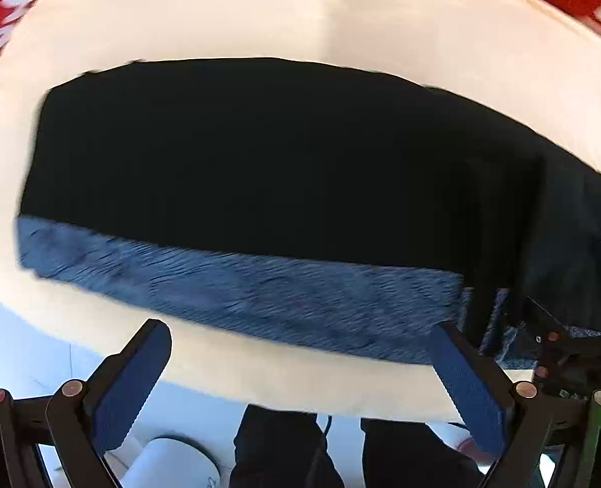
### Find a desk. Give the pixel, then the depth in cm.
(x=245, y=13), 27 centimetres

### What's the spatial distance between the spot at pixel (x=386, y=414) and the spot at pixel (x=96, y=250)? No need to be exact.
27 centimetres

